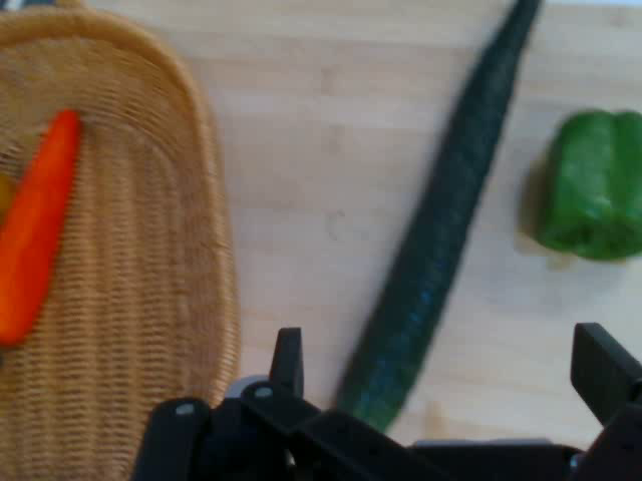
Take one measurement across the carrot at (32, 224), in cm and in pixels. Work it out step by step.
Physical span ≈ 16.7 cm
Edge pixels: (2, 347), (61, 112)
Span in pixels = sqrt((61 - 2)^2 + (347 - 112)^2) = 242 px
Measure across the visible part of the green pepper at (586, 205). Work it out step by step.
Physical span ≈ 8.5 cm
Edge pixels: (586, 111), (586, 259)
Span in pixels = 259 - 111 = 148 px
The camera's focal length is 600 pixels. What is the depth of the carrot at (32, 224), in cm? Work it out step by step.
Depth = focal length * physical span / span in pixels = 600 * 16.7 / 242 = 41.4 cm
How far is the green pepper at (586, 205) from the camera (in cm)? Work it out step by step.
Depth = focal length * physical span / span in pixels = 600 * 8.5 / 148 = 34.5 cm
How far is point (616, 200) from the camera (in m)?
0.323
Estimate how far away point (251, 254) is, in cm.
41.3
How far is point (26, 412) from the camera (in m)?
0.389
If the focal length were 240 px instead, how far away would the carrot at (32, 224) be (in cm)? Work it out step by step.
Depth = focal length * physical span / span in pixels = 240 * 16.7 / 242 = 16.6 cm
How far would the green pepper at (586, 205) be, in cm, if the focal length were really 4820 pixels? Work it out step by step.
Depth = focal length * physical span / span in pixels = 4820 * 8.5 / 148 = 276.8 cm
